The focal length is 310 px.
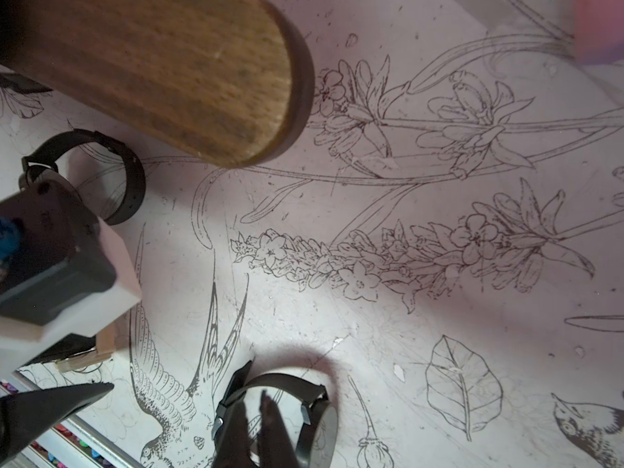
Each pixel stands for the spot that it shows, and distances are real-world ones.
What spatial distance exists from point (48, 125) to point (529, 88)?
29.1 centimetres

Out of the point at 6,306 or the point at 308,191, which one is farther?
the point at 308,191

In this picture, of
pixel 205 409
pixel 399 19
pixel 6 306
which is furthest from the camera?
pixel 205 409

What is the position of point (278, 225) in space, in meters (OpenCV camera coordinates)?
(-0.021, -0.004, 0.180)

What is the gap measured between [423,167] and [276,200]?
7.6 cm

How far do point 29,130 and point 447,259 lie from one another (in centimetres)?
29.3

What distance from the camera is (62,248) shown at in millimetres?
81

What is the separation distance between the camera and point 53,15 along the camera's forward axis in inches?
4.00

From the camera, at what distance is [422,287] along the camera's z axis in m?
0.17

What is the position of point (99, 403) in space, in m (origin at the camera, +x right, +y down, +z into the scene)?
(-0.160, 0.120, 0.204)

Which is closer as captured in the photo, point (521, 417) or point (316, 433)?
point (316, 433)

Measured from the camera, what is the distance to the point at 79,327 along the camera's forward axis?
0.309 ft

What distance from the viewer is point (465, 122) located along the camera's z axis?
166 mm

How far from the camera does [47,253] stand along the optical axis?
0.08 meters

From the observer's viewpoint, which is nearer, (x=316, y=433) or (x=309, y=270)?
(x=316, y=433)

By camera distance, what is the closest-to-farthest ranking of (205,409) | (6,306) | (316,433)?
1. (6,306)
2. (316,433)
3. (205,409)

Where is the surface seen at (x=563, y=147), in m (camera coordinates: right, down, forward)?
(0.108, -0.035, 0.162)

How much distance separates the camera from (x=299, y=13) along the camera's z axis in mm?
173

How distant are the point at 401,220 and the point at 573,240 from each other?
2.78 inches

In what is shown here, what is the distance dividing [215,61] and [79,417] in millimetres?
264

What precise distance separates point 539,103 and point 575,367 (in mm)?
113

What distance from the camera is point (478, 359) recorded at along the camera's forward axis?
0.17 meters

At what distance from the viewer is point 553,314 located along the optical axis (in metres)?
0.17
